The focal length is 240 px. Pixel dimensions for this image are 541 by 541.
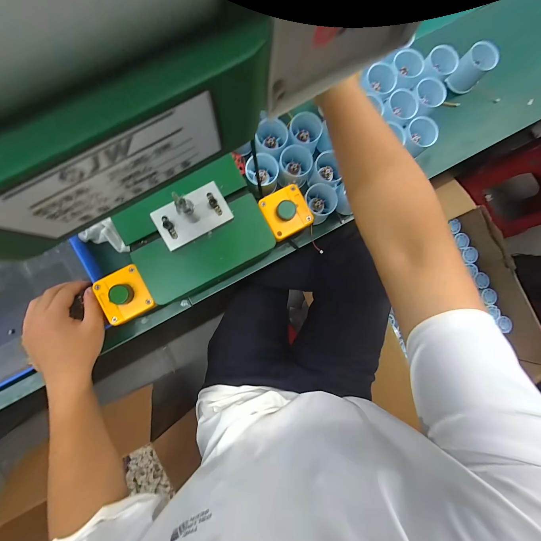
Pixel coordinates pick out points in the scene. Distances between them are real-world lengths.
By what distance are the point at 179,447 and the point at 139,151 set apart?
2.843 feet

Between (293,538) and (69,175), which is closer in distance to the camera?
(69,175)

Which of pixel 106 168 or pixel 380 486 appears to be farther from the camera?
pixel 380 486

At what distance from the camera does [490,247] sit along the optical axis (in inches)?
31.81

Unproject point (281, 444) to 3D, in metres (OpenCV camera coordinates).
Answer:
(0.016, 0.247, 0.346)

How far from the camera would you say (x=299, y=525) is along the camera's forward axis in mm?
217

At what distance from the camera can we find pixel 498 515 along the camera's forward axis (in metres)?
0.14

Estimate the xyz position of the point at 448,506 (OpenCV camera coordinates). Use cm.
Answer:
(12.2, 16.1, 16.6)

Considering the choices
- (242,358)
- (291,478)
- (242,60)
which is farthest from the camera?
(242,358)

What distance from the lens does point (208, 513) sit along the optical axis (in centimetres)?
26.1

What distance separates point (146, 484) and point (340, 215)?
4.161ft

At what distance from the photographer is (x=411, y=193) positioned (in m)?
0.26

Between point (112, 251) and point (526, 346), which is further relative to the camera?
point (526, 346)

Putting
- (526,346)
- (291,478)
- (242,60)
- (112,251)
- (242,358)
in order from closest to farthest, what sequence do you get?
(242,60) < (291,478) < (112,251) < (242,358) < (526,346)

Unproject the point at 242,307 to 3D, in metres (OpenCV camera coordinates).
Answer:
(-0.068, 0.091, 0.590)

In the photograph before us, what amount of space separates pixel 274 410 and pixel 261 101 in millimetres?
469

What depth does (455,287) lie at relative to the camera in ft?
0.77

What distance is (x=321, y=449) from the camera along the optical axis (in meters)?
0.30

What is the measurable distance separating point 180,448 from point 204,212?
0.72 metres

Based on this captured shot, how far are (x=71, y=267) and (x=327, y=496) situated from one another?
1.526 ft

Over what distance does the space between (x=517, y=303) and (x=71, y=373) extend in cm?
116.8

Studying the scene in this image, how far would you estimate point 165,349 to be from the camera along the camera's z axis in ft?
3.69

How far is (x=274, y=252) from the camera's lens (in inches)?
16.47
